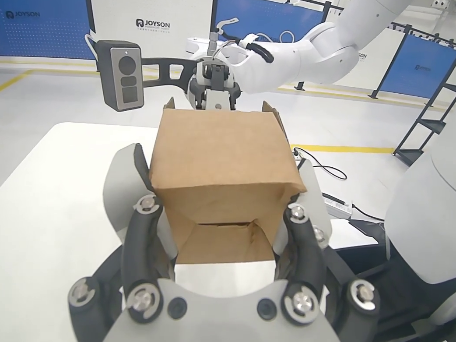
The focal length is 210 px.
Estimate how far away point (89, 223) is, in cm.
35.9
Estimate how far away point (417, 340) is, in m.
0.577
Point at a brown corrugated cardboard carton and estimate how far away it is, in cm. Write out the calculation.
Location: (225, 177)
Edges: (151, 181), (302, 181)
Size in the image = 302 - 151 = 151 px
True size ~ 7.1 cm
Distance from the camera = focal length * true size / size in the image = 210 * 7.1 / 151 = 9.9 cm
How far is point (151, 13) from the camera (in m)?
2.359
